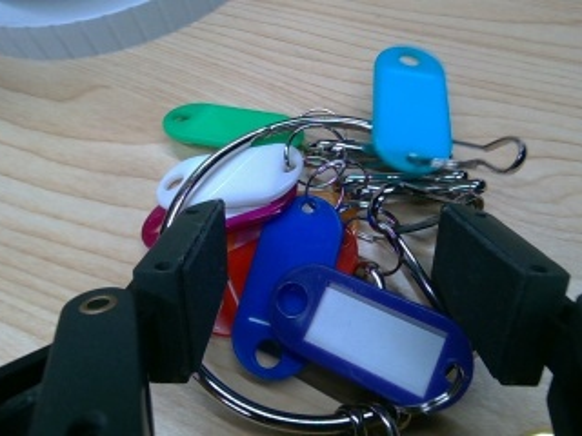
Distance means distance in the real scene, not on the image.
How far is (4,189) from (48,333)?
5.6cm

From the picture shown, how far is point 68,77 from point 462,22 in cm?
15.5

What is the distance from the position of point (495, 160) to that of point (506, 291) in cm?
6.8

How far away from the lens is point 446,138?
11.9 cm

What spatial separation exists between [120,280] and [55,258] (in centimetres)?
2.3

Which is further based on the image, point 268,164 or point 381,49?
point 381,49

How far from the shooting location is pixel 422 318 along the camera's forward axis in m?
0.086

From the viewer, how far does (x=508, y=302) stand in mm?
67

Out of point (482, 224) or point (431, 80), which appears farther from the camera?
point (431, 80)

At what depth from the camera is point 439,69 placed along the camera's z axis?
0.131 metres

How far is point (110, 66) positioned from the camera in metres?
0.157

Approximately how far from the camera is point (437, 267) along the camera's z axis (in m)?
0.094

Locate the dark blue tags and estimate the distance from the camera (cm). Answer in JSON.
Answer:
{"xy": [370, 331], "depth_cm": 9.1}

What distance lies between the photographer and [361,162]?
0.123 metres

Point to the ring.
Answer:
(199, 171)

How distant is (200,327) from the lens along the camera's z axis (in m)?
0.074

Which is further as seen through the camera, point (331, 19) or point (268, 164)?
point (331, 19)

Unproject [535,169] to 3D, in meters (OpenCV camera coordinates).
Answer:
(0.075, -0.015, 0.119)

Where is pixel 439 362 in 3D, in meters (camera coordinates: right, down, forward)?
(0.033, 0.032, 0.087)
